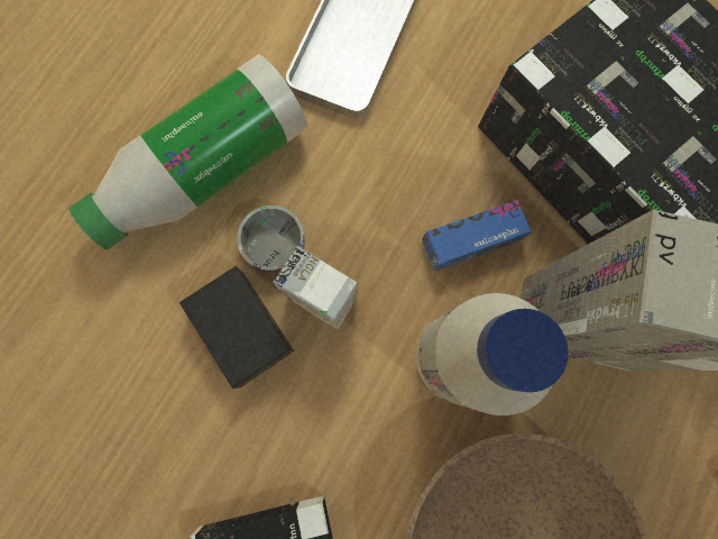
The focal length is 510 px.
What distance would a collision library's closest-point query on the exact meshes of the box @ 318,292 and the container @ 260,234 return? 0.5 cm
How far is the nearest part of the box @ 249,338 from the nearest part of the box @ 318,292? 1.3 cm
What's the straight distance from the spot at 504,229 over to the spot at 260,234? 14.3 cm
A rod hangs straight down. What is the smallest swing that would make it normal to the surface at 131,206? 44 degrees
